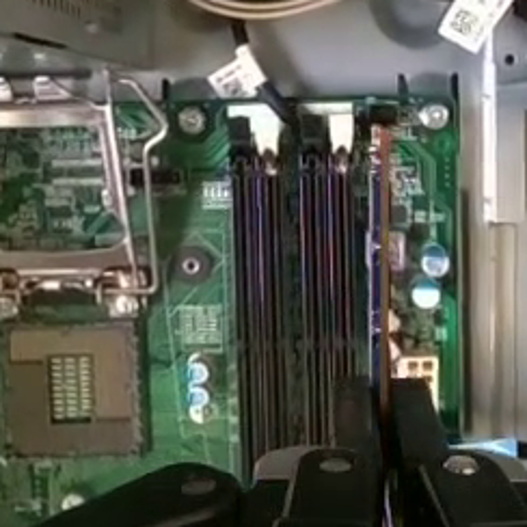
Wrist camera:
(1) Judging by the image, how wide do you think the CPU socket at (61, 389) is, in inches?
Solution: 1.6 inches.
